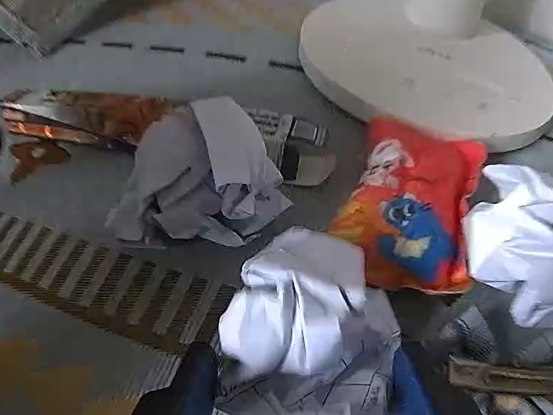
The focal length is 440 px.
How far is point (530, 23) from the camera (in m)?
0.282
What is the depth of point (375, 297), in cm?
11.4
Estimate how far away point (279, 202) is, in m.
0.151
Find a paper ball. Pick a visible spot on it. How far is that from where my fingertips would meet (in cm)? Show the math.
Where the fingertips would meet: at (304, 358), depth ~ 12.9 cm
Paper ball: at (302, 327), depth ~ 10.0 cm
Forward = object depth - fingertip depth = 10.0 - 12.9 = -2.9 cm
Right of the fingertips ~ -0.1 cm
Down from the fingertips ~ -1.6 cm
Distance = sqrt(forward**2 + right**2 + down**2) = sqrt((-2.9)**2 + (-0.1)**2 + (-1.6)**2) = 3.3 cm
